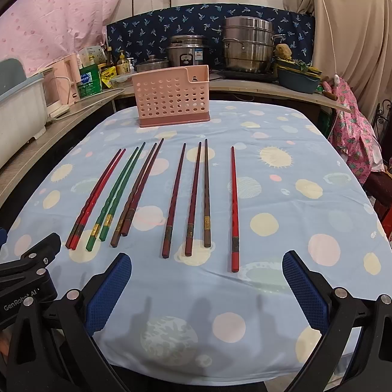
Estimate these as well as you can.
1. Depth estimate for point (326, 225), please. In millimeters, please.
200 millimeters
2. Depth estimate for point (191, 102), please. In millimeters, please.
416 millimeters
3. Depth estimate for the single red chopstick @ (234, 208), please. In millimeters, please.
232 millimeters
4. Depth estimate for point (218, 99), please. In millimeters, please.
725 millimeters
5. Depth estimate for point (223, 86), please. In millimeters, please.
659 millimeters
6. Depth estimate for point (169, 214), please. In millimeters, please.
230 millimeters
